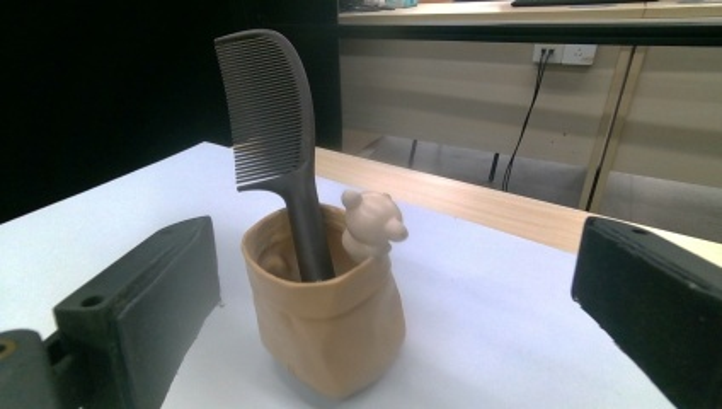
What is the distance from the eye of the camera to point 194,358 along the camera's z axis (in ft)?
0.731

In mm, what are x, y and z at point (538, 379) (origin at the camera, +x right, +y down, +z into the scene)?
(95, 93, 195)

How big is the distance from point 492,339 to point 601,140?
1.250m

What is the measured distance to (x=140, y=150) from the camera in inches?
30.96

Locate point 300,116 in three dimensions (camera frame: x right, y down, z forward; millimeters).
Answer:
(-34, -49, 209)

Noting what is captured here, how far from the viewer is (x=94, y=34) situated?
2.220ft

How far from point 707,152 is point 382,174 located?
1163 millimetres

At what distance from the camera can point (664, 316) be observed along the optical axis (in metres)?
0.068

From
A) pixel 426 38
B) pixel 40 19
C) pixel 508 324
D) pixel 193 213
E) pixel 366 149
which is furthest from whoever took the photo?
pixel 366 149

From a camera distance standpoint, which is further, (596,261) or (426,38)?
(426,38)

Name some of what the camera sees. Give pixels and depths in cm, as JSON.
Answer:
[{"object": "cup", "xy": [329, 324], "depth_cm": 17.0}]

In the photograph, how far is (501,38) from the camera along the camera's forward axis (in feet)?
2.959

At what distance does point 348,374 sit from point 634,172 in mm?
1380

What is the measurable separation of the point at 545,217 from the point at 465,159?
1.711m

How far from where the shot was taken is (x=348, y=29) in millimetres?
1174

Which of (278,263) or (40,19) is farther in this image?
(40,19)

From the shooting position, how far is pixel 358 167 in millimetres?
475

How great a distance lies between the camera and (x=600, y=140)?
1205 mm
